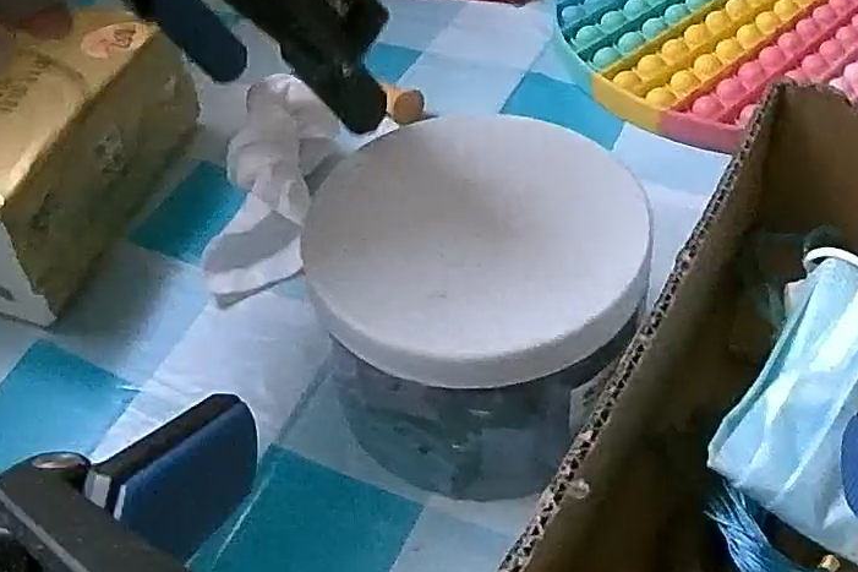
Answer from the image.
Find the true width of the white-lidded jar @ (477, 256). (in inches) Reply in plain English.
Something like 3.3 inches.

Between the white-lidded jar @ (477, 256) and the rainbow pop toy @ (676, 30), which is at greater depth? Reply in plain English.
That would be the rainbow pop toy.

